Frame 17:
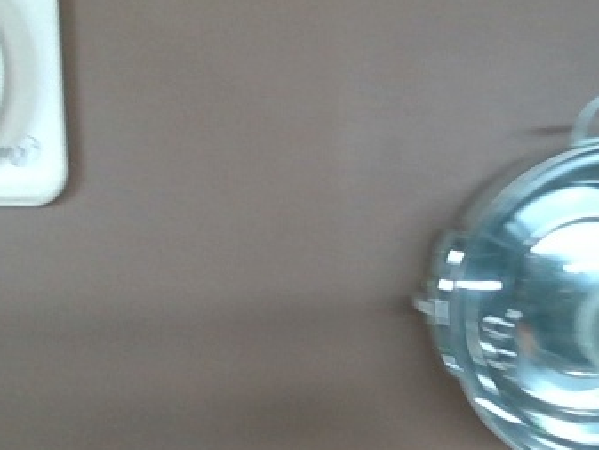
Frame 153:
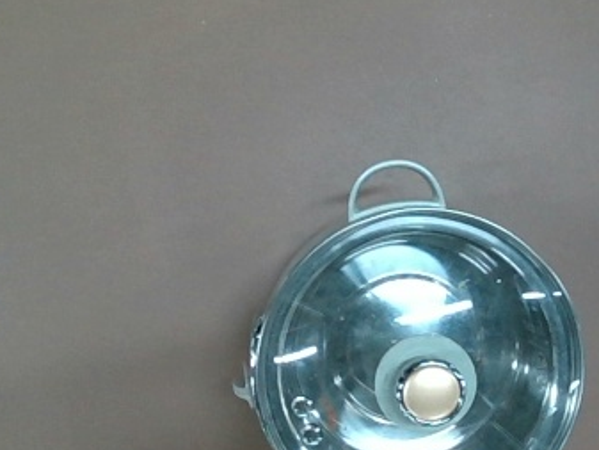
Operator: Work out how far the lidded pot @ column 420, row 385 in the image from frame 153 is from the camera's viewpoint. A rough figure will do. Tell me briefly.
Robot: About 43 cm from the camera.
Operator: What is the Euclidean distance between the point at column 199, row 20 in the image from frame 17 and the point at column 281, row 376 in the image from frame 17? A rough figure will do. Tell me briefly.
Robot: Straight line: 32 cm.
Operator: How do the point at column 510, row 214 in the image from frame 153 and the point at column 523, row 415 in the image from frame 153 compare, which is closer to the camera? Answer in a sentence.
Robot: It looks like the point at column 523, row 415 in the image from frame 153 is nearer.
